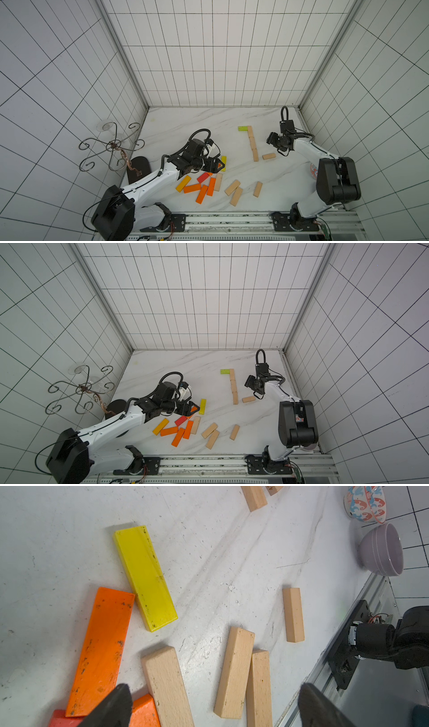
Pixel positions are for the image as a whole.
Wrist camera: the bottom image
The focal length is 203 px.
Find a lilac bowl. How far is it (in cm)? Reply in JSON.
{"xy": [382, 550], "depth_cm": 43.3}
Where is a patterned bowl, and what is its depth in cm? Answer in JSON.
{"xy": [365, 496], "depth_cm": 42.2}
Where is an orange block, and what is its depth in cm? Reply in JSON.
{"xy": [101, 652], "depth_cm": 15.8}
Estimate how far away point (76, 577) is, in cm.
16.6
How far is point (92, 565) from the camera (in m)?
0.17
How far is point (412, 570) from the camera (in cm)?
54.9
